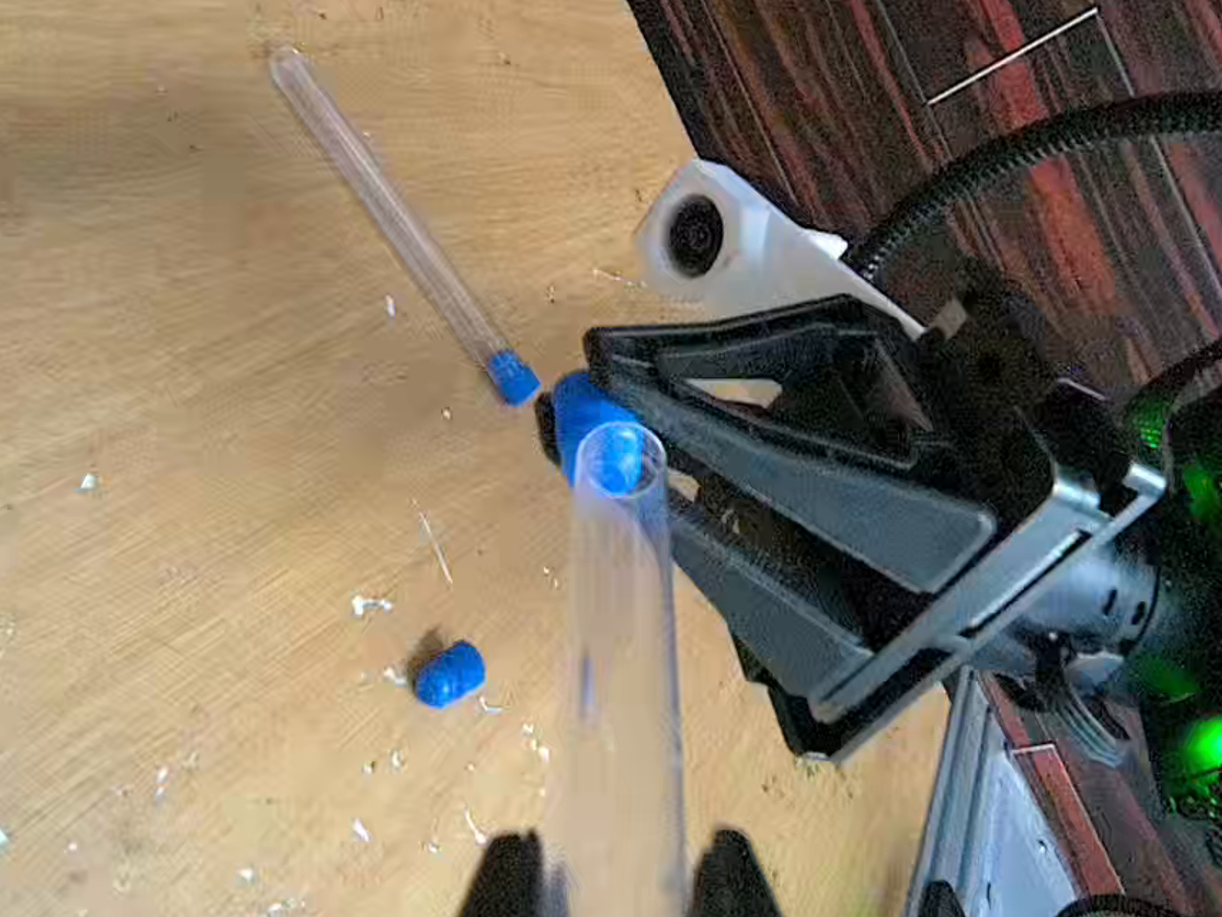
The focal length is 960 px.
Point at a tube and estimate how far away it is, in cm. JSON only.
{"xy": [628, 907], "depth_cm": 8.0}
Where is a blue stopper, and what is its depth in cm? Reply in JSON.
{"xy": [447, 680], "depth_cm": 31.9}
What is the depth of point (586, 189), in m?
0.537
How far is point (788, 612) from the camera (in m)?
0.190
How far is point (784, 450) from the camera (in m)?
0.178
